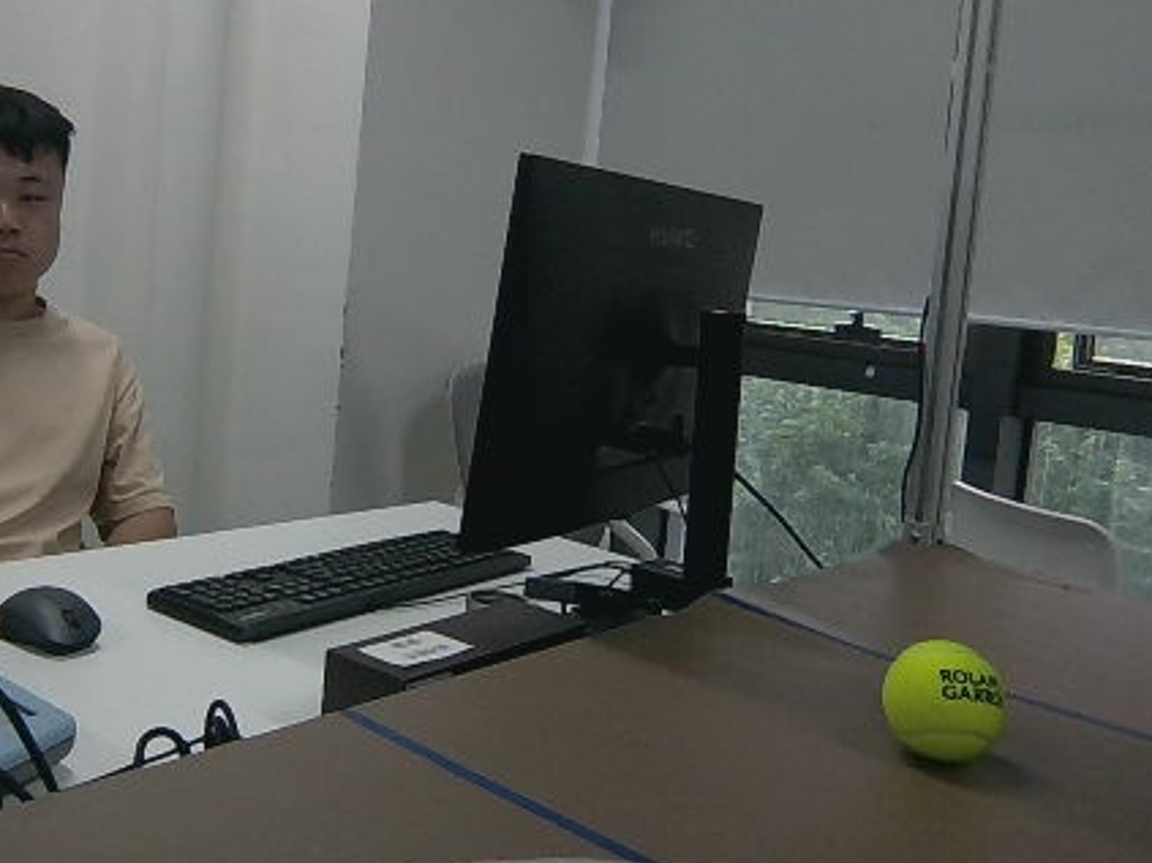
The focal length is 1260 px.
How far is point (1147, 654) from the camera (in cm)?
97.4
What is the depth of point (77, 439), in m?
1.68
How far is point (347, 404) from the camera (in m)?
2.41
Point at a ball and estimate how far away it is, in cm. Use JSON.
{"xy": [946, 701], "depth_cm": 71.1}
